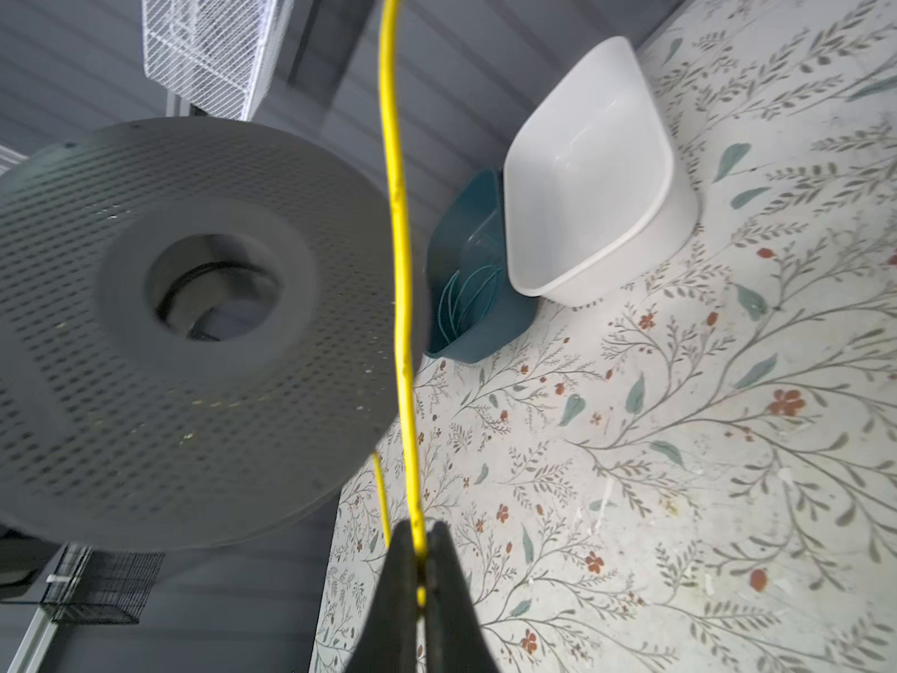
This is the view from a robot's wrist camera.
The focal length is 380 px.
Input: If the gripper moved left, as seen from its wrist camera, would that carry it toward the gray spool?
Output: yes
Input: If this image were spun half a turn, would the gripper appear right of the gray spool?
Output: no
